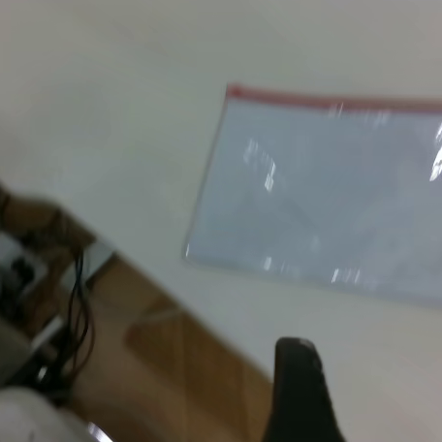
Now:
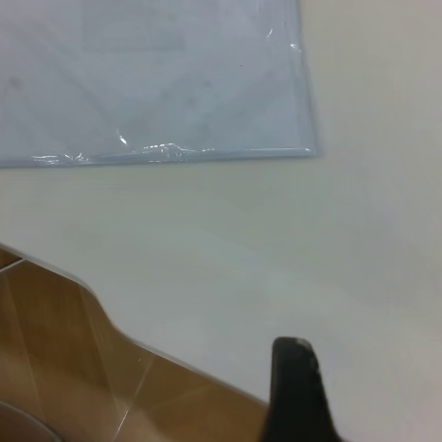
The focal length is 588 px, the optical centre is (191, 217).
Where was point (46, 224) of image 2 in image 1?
[247, 322]
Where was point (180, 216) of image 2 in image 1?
[363, 344]
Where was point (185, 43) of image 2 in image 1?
[397, 187]
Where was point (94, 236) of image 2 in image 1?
hidden
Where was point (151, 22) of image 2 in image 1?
[369, 163]
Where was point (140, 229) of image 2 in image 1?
[324, 346]
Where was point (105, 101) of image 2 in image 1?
[315, 226]
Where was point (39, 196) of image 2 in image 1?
[246, 296]
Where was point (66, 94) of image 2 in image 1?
[284, 214]
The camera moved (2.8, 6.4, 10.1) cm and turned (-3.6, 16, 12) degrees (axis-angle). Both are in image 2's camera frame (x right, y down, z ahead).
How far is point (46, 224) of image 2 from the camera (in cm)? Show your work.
Match in image 1: (247, 322)
Lens distortion: small
With the camera's turn undone = (247, 322) rotated by (3.6, -16, -12) degrees = (100, 288)
Disparity in y = 288 − 224 = 64 px
Pixels from centre = 288 − 217 = 71 px
Depth = (focal length × move down − pixels from centre × move ahead) / disparity = (588 × 6.4 − 71 × 10.1) / 64 = (3763.2 − 717.1) / 64 = 3046.1 / 64 = 47.6 cm
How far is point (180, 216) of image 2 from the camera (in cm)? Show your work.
Match in image 1: (363, 344)
Lens distortion: small
With the camera's turn undone = (363, 344) rotated by (3.6, -16, -12) degrees = (212, 281)
Disparity in y = 281 − 216 = 65 px
Pixels from centre = 281 − 217 = 64 px
Depth = (focal length × move down − pixels from centre × move ahead) / disparity = (588 × 6.4 − 64 × 10.1) / 65 = (3763.2 − 646.4) / 65 = 3116.8 / 65 = 48.0 cm
